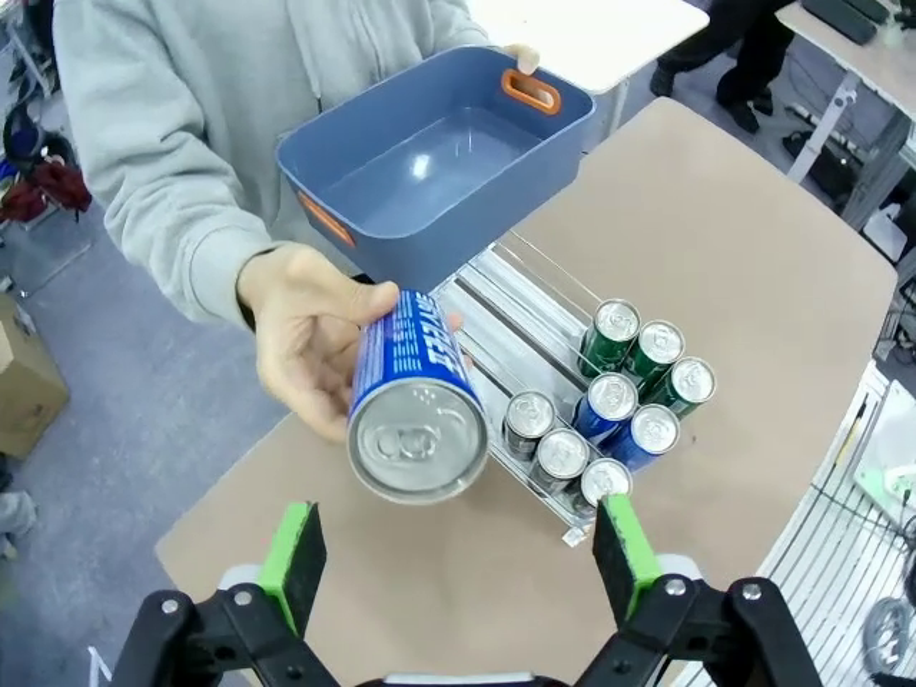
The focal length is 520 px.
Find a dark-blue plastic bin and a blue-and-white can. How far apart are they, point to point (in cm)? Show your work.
Dark-blue plastic bin: at (427, 165), depth ≈ 53.4 cm
Blue-and-white can: at (608, 404), depth ≈ 50.0 cm
Difference across the image ≈ 31.4 cm
Depth difference = 53.4 - 50.0 = 3.4 cm
Total distance = √(difference across the image² + depth difference²) = √(31.4² + 3.4²) = 31.6 cm
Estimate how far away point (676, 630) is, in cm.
8.7
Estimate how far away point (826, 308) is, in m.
0.689
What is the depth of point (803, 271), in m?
0.717
